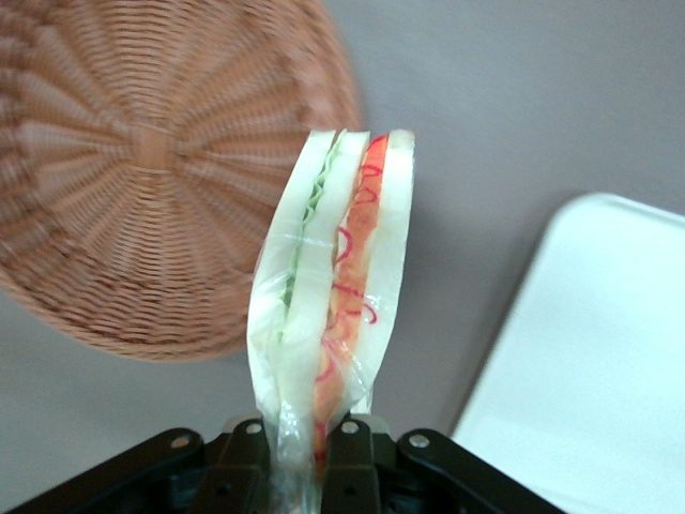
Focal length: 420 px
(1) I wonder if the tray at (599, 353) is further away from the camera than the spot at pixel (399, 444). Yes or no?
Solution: yes
